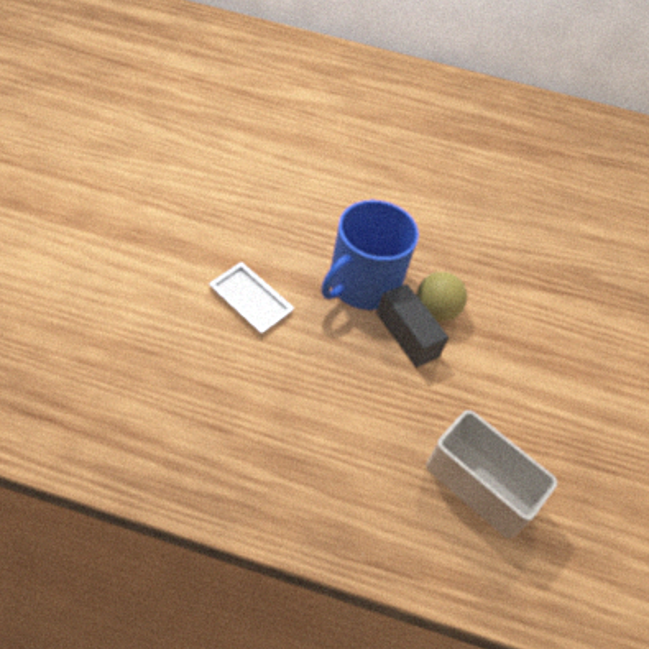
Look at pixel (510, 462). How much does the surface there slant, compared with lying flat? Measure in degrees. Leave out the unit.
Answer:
90
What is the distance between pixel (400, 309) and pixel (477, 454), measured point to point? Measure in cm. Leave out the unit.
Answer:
16.8
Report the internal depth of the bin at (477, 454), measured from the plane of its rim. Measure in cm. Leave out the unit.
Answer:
4.8
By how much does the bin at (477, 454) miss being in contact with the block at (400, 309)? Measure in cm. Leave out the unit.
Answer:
8.1
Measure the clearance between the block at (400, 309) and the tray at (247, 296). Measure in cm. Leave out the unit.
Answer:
9.6
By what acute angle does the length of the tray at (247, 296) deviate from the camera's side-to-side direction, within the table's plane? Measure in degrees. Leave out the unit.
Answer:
44
